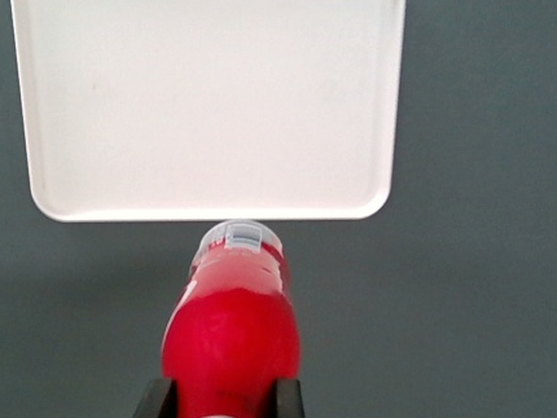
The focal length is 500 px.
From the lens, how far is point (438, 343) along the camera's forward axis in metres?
0.618

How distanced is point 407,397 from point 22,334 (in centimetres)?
47.1

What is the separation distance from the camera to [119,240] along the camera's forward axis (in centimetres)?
53.2

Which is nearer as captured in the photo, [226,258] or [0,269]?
[226,258]

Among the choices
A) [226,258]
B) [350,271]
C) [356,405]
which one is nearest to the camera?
[226,258]

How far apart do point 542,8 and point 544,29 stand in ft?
0.070

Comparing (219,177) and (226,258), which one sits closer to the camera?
(226,258)

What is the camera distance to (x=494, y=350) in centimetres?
63.2

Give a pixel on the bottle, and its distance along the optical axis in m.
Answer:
(232, 338), 0.156 m

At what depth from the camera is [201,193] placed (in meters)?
0.535

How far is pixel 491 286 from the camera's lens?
61.2 centimetres

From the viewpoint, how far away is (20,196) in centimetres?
50.7

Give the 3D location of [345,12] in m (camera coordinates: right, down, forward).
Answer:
(0.067, -0.199, 0.518)

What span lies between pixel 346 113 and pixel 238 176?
13.2cm

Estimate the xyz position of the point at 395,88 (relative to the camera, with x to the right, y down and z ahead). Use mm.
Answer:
(123, -127, 542)

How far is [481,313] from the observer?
61.8 cm

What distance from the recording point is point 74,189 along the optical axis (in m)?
0.515

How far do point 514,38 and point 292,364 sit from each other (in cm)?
51.2
